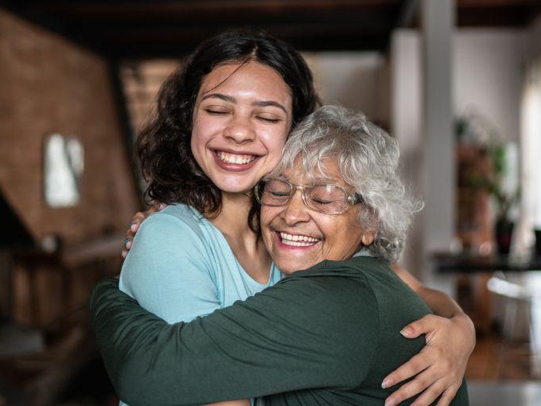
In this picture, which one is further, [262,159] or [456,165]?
[456,165]

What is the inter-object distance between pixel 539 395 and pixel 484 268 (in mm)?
1105

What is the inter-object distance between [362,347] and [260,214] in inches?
19.2

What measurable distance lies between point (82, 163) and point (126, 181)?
1.80m

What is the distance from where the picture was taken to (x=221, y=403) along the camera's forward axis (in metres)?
1.09

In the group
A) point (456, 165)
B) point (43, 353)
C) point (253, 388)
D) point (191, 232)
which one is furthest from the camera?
point (456, 165)

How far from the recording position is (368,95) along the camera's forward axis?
8.88 m

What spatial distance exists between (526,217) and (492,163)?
61 cm

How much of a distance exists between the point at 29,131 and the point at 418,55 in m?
4.08

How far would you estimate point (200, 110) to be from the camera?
1459 mm

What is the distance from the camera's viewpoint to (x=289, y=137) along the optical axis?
4.75ft

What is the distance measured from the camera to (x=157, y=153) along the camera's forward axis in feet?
5.23

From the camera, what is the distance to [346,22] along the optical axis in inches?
264

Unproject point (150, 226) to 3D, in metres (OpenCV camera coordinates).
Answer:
(-0.23, 0.04, 1.25)

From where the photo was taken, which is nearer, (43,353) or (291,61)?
(291,61)

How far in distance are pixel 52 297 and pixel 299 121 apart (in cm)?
554

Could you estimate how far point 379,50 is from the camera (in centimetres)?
818

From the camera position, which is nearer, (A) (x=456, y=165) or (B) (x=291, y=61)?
(B) (x=291, y=61)

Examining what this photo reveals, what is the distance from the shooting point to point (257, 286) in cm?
140

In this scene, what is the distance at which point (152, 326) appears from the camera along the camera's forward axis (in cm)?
112

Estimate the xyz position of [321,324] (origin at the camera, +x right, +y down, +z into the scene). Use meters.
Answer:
(0.08, 0.20, 1.08)

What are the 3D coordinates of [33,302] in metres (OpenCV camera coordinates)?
(-2.23, 0.94, 6.12)

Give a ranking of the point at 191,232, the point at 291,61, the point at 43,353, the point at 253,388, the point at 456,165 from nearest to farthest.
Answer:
1. the point at 253,388
2. the point at 191,232
3. the point at 291,61
4. the point at 43,353
5. the point at 456,165
